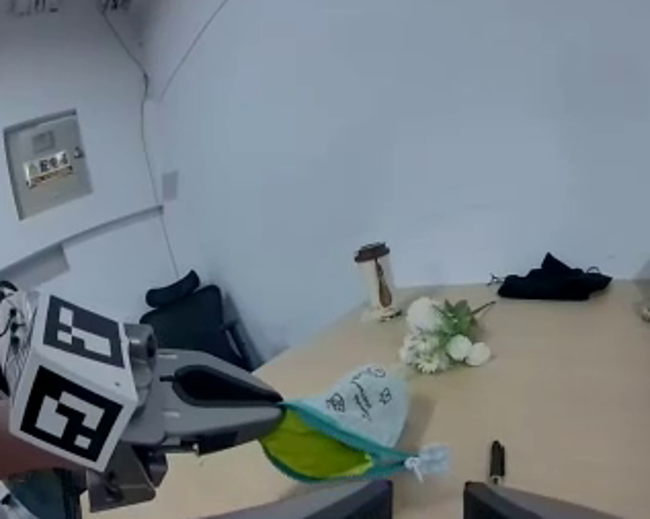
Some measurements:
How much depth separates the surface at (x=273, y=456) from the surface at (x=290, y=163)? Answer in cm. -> It's 101.8cm farther away.
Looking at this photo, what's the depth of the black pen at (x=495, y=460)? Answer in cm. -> 23.6cm.
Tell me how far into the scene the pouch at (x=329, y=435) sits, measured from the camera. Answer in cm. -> The depth is 24.7cm.
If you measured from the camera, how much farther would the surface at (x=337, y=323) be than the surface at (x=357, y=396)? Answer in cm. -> The surface at (x=337, y=323) sits 56.4cm further back.
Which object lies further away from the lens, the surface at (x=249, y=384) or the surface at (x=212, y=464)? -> The surface at (x=212, y=464), it's more distant.
